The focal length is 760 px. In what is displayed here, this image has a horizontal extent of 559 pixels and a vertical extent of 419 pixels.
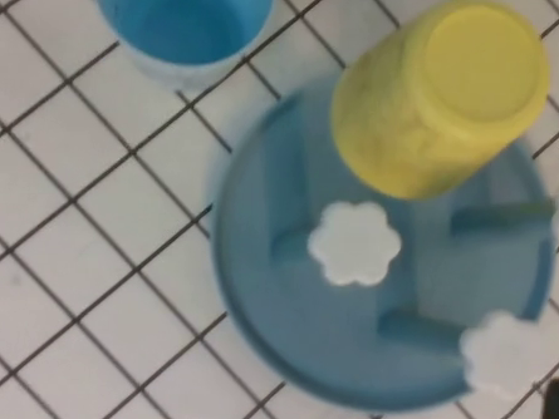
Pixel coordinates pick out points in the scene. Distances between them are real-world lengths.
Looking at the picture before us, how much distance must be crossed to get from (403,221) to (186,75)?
0.488 ft

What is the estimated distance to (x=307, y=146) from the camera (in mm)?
416

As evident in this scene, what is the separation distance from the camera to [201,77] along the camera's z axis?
0.349 meters

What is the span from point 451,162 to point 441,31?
5.1 cm

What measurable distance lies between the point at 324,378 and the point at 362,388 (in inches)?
0.84

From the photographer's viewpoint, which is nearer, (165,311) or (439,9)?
(439,9)

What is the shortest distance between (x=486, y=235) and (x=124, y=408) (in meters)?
0.204

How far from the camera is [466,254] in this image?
1.384 feet

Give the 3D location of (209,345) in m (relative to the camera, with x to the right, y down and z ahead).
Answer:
(-0.037, 0.072, 0.399)

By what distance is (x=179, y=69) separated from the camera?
0.326 metres

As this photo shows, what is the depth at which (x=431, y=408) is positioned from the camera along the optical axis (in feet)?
1.318

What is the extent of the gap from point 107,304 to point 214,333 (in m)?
0.057

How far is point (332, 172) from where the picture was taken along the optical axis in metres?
0.416

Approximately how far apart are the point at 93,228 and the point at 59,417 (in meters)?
0.097

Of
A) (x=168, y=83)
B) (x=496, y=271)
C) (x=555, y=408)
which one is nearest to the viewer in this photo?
(x=555, y=408)

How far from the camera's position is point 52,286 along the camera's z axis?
39.2cm

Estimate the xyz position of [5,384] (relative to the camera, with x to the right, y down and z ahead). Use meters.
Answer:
(-0.137, 0.088, 0.385)

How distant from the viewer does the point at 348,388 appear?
0.404 metres

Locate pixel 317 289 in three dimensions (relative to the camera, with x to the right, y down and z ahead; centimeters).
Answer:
(2.0, 4.3, 40.9)

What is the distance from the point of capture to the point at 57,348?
0.389 meters

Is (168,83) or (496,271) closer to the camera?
(168,83)

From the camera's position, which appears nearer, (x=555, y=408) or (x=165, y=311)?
(x=555, y=408)

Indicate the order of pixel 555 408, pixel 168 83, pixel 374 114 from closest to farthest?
pixel 555 408
pixel 374 114
pixel 168 83
